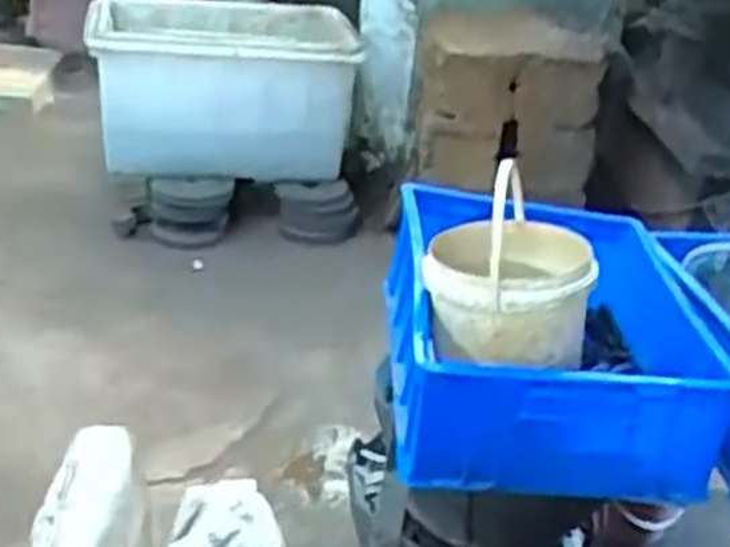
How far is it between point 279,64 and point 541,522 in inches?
58.08

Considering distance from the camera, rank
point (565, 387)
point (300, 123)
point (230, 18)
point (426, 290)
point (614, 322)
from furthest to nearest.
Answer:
point (300, 123)
point (230, 18)
point (614, 322)
point (426, 290)
point (565, 387)

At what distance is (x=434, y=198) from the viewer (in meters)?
1.196

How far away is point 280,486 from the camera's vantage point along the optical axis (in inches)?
76.20

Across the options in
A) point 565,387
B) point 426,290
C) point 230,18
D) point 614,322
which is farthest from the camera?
point 230,18

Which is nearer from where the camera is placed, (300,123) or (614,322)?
(614,322)

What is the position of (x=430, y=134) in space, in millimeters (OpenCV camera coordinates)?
(179, -382, 2807)

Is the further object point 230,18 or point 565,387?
point 230,18

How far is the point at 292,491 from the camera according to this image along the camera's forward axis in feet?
6.306

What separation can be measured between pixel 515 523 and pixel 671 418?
659mm

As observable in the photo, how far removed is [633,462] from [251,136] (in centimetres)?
195.9

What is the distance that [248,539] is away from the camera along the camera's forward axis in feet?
2.131

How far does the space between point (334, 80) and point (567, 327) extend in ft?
6.147

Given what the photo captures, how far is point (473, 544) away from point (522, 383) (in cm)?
72.8

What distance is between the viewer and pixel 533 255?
39.03 inches

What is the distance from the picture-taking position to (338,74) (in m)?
2.722

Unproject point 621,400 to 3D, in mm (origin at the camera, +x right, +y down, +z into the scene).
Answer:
(228, 113, 907)

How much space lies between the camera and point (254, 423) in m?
2.080

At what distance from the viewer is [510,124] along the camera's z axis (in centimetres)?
275.0

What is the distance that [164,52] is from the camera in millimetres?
2576

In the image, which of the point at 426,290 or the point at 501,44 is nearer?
the point at 426,290

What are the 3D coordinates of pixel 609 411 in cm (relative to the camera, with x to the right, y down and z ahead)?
(21.9, 12.4, 91.4)

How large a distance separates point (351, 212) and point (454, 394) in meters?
2.005
